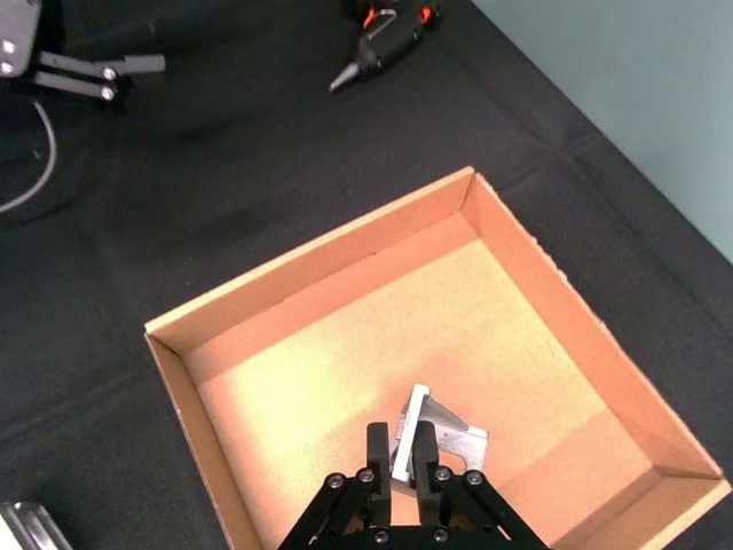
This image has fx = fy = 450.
### From where this photo was taken, how far away is the point at [297, 317]? Tell me briefly.
The point at [297, 317] sits about 10.4 inches away.

### From where this photo was taken, how far away is the point at [339, 209]? Tell me briefly.
The point at [339, 209] sits about 11.7 inches away.

### From where this photo was taken, how far away is the point at [662, 240]? Tell me briefly.
The point at [662, 240] sits about 11.5 inches away.

